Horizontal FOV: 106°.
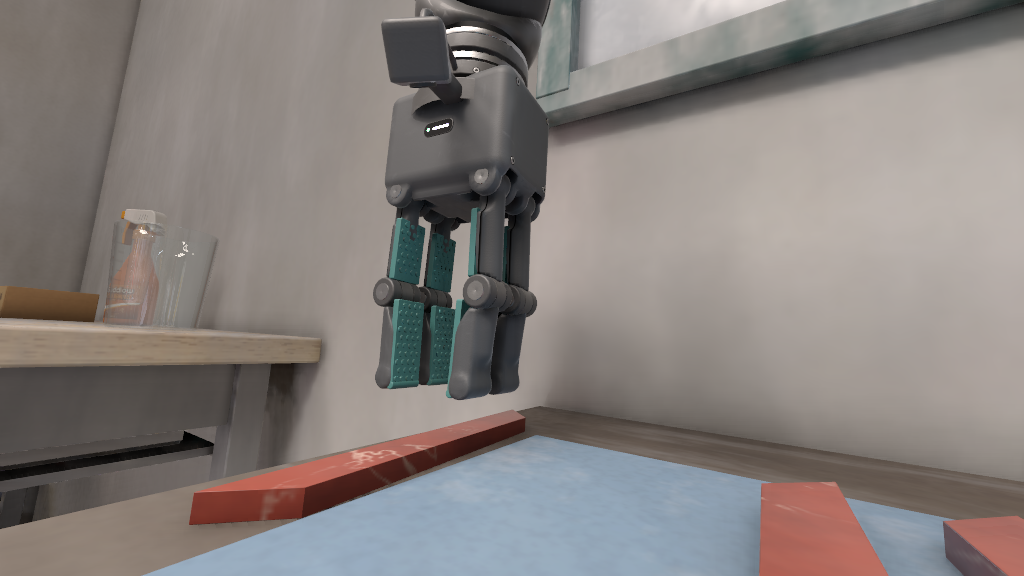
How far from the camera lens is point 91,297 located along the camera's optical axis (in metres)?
0.830

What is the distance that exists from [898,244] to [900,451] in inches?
5.63

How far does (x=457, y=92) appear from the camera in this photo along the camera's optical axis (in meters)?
0.192

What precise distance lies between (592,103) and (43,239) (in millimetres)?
1996

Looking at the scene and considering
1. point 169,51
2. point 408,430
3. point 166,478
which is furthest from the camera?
point 169,51

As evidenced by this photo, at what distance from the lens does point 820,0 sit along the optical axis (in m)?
0.303

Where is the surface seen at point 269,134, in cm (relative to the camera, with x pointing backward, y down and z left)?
(-82.6, -32.4, 51.1)

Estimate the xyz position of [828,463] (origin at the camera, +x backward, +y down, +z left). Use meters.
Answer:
(-0.245, 0.110, -0.198)

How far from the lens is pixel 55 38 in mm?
1418

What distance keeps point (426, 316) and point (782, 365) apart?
27.5 cm

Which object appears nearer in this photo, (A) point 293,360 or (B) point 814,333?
(B) point 814,333

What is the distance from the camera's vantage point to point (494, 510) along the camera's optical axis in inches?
4.93

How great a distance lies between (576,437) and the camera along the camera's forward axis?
0.274 m

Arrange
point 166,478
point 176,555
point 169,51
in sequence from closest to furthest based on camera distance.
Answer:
point 176,555
point 166,478
point 169,51

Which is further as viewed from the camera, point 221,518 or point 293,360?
point 293,360

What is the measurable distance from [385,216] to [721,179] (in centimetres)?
44.4

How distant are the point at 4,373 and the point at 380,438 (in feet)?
1.234

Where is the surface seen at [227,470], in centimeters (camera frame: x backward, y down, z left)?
(-54.7, 25.5, 39.7)

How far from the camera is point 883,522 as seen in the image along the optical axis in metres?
0.134

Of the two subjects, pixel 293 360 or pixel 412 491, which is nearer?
pixel 412 491

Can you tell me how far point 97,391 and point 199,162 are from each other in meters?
0.792

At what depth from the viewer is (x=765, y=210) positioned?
32.7cm

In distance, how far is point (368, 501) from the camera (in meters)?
0.126
